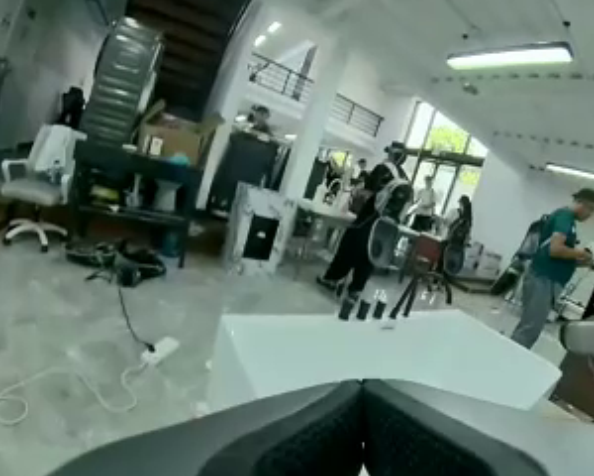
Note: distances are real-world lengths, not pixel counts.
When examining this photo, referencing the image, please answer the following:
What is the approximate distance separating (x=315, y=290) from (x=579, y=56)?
347.7cm

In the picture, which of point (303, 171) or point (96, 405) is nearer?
point (96, 405)

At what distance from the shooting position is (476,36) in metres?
2.321

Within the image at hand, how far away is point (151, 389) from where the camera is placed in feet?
4.256

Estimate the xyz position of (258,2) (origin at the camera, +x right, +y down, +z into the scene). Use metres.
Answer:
(-0.539, -2.682, 2.962)

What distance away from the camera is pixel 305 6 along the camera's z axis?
270.5 centimetres

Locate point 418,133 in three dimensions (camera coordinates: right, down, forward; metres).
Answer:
(1.979, -1.748, 4.526)

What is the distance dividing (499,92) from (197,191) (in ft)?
11.634

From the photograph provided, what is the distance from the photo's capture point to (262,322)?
107.9 cm

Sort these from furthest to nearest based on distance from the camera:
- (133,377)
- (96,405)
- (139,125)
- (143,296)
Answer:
(139,125) > (143,296) > (133,377) > (96,405)

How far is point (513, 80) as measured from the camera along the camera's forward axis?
8.764 ft

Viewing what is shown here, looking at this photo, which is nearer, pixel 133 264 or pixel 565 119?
pixel 133 264

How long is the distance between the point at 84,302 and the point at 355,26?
3.677 m

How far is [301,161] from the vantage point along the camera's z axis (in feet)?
10.994

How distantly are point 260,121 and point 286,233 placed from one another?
6.749ft

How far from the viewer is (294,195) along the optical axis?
3.444 m

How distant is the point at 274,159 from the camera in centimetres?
355.9

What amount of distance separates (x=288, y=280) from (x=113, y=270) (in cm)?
162.2

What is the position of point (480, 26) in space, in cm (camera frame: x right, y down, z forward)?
(166.7, -205.0, 215.3)

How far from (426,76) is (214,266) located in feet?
11.925

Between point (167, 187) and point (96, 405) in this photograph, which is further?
point (167, 187)

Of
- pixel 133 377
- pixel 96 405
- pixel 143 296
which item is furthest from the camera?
pixel 143 296

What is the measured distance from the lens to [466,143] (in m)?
4.351
